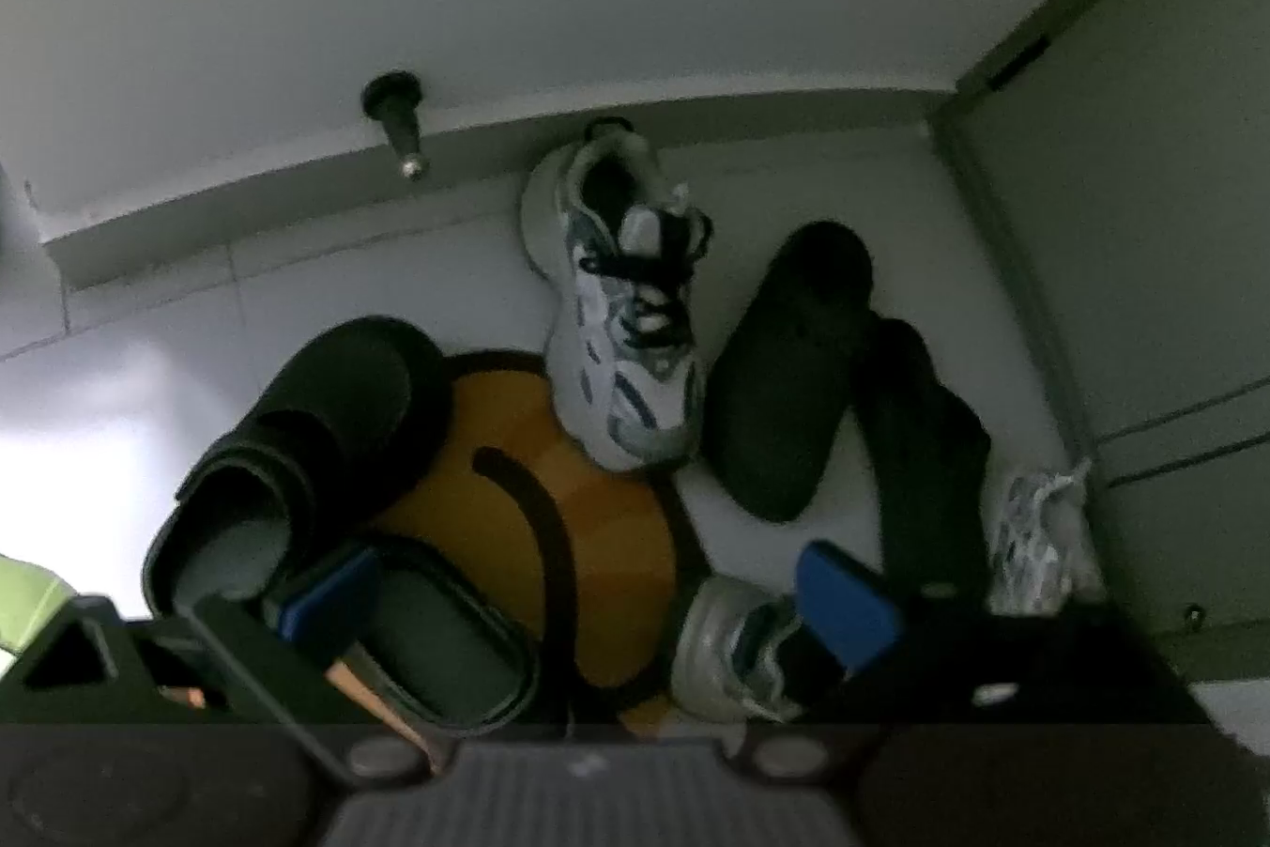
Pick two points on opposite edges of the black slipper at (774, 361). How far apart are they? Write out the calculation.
Real size ≈ 10.9 cm
Opposite edges: (726, 344), (851, 390)
Apparent size = sqrt((851 - 726)^2 + (390 - 344)^2) = 133 px
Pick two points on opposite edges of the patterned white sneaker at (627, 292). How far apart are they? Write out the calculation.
Real size ≈ 24.7 cm
Opposite edges: (596, 120), (660, 466)
Apparent size = sqrt((660 - 596)^2 + (466 - 120)^2) = 352 px
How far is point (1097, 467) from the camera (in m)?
0.666
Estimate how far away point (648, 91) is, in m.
0.522
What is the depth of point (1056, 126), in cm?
61.2
